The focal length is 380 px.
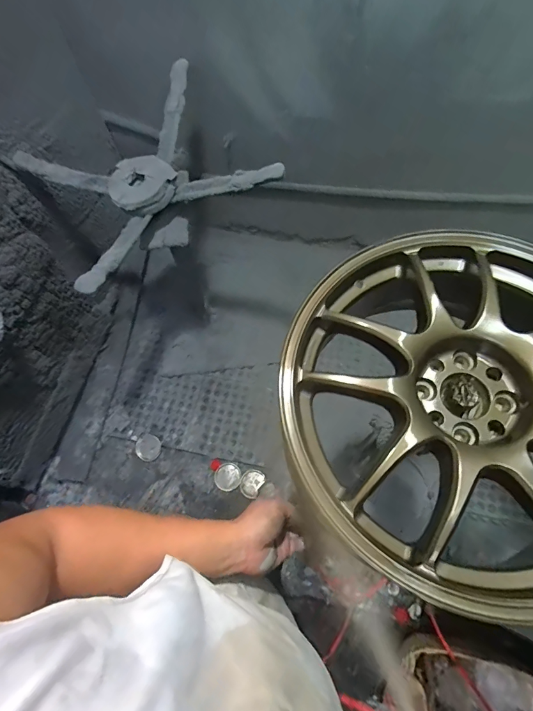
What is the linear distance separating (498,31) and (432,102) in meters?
0.26

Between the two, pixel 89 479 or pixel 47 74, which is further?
pixel 89 479

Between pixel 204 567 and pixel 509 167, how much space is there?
188.8 cm

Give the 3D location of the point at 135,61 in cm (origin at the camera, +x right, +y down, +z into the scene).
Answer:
(-44.1, -98.5, 126.4)

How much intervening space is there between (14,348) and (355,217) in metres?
1.51

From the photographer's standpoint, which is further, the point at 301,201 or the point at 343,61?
the point at 301,201

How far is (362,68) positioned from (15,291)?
1.39 metres

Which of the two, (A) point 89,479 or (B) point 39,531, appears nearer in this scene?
(B) point 39,531

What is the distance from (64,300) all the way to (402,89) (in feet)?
4.83

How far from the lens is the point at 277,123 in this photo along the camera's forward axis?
1.41m

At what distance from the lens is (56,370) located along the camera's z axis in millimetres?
1349

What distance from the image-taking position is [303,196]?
1735mm

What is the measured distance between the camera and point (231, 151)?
145.9 centimetres

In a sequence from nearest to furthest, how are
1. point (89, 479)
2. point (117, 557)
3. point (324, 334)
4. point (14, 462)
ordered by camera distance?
point (117, 557) < point (324, 334) < point (14, 462) < point (89, 479)

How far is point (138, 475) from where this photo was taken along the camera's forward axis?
1435 millimetres

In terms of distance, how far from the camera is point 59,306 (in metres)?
1.29

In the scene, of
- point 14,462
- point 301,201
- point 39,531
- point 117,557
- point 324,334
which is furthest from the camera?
point 301,201

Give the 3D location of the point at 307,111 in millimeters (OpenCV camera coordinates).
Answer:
(154, -908, 1403)

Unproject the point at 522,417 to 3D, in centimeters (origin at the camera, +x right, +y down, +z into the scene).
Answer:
(30.7, 7.4, 45.2)

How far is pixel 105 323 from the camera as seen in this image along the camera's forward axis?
5.233 ft

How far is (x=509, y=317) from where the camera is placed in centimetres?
63.4

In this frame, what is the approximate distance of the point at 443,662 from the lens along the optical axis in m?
1.08

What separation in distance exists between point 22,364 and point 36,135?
0.70 meters
